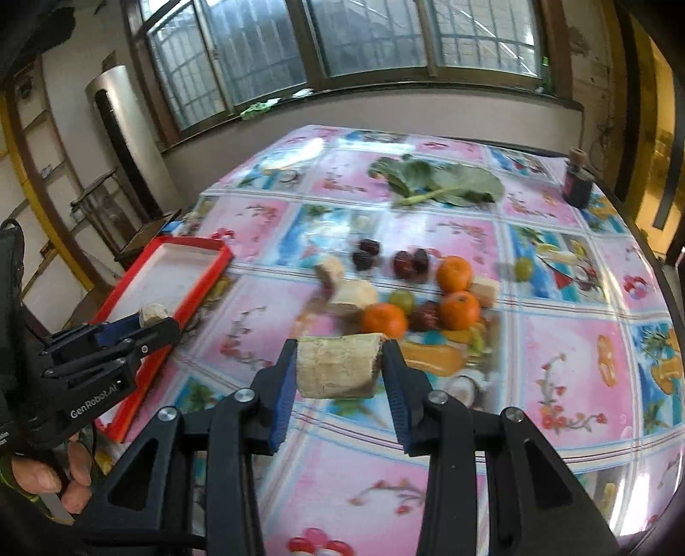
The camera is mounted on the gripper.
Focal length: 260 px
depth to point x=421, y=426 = 7 centimetres
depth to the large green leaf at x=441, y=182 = 36 centimetres
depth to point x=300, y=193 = 40 centimetres
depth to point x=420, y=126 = 106 centimetres
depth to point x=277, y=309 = 27 centimetres
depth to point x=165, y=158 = 160 centimetres
